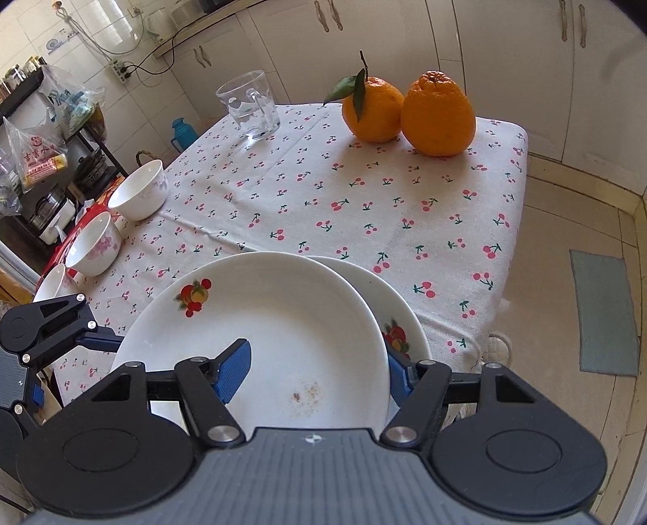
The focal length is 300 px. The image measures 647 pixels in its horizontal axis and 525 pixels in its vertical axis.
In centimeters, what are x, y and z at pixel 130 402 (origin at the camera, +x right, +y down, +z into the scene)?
(-4.6, 3.2, 6.2)

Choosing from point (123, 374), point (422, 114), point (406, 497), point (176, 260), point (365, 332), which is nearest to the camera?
point (406, 497)

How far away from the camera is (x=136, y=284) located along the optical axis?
34.1 cm

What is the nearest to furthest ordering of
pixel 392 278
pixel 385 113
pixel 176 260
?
1. pixel 392 278
2. pixel 385 113
3. pixel 176 260

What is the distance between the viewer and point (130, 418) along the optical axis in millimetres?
56

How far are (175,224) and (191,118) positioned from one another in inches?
71.89

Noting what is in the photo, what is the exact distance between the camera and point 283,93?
1.291 metres

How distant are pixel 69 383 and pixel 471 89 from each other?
4.179 feet

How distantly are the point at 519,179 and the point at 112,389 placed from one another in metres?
0.352

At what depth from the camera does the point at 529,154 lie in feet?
2.726

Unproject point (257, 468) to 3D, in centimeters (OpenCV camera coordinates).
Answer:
(-1.0, 3.5, 4.7)

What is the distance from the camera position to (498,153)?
26.6cm

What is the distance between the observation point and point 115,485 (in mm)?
36

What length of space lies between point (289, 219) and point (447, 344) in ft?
0.649

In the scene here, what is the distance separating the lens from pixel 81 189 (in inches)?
48.30

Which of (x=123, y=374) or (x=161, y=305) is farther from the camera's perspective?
(x=161, y=305)

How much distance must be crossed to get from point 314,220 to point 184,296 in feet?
0.513

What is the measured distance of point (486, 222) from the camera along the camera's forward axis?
227 millimetres

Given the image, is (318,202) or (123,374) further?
(318,202)

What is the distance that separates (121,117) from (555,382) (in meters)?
2.329

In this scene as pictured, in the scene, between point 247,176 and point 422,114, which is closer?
point 422,114

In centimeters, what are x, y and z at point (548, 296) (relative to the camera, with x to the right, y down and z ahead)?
(66.9, 5.2, 66.1)

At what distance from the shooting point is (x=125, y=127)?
4.680ft
